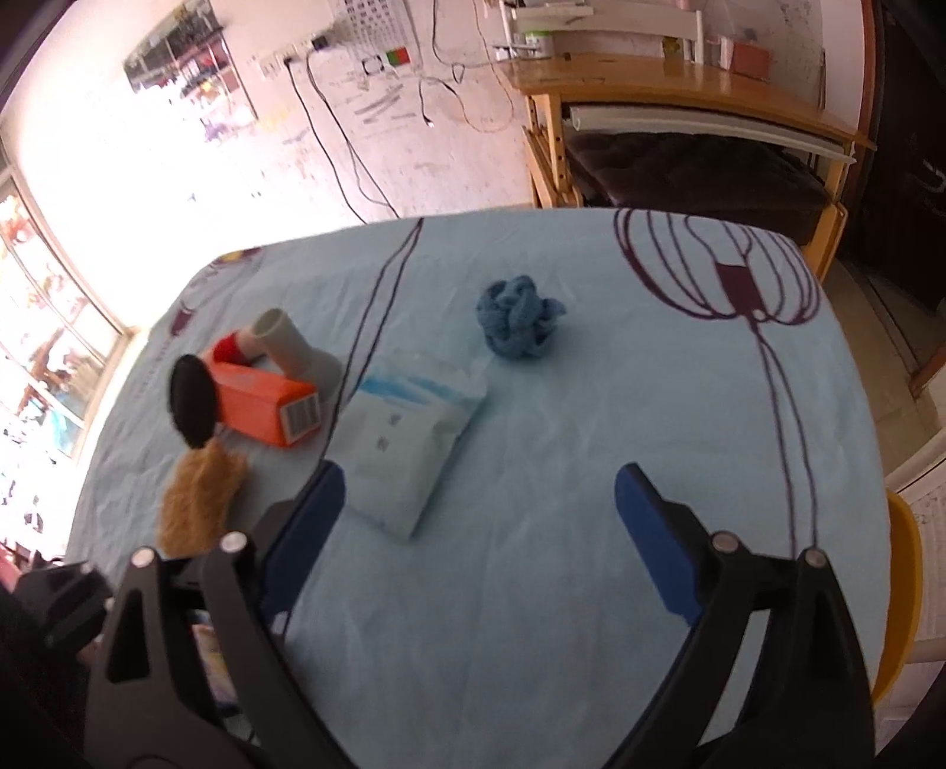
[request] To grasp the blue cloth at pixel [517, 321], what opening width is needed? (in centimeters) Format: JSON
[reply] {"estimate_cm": 4}
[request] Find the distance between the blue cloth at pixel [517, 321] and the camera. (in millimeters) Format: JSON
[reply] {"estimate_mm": 145}
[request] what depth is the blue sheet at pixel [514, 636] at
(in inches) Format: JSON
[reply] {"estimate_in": 4}
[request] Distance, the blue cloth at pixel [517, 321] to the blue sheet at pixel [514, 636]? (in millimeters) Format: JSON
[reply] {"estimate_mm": 118}
